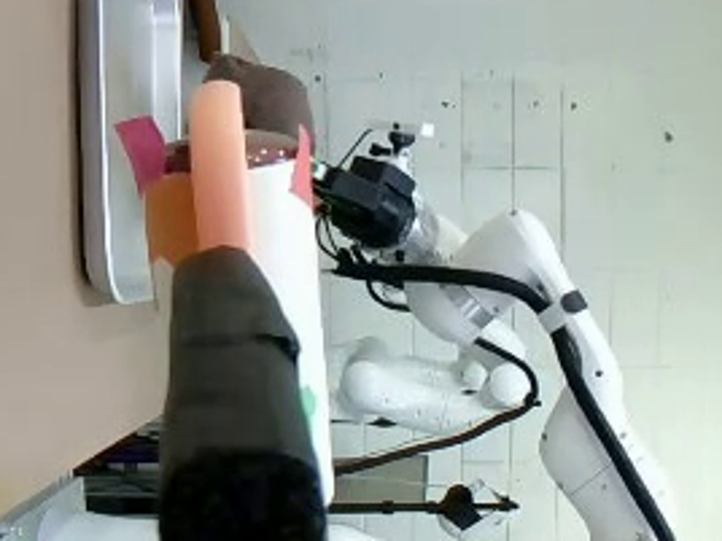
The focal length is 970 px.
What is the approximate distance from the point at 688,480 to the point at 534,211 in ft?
4.257

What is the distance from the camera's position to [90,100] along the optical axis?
831mm

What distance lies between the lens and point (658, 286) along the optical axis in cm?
391.4

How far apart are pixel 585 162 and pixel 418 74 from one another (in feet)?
2.539

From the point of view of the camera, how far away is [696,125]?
3876mm

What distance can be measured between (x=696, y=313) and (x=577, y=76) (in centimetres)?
108.3

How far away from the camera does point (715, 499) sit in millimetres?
3869

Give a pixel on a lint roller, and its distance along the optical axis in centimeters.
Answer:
(227,445), 10.1 centimeters

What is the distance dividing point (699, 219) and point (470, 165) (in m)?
0.973

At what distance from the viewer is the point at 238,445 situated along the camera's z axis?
10.1cm

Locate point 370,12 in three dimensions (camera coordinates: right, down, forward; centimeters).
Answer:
(5.0, -109.3, 401.4)

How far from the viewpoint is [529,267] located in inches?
42.48

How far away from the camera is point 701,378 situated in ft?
12.727

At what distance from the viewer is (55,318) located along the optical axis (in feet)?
2.494

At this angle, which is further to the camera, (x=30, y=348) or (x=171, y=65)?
(x=171, y=65)

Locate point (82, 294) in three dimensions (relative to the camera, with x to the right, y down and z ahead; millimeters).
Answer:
(-245, 17, 834)

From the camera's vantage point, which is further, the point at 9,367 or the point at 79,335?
the point at 79,335
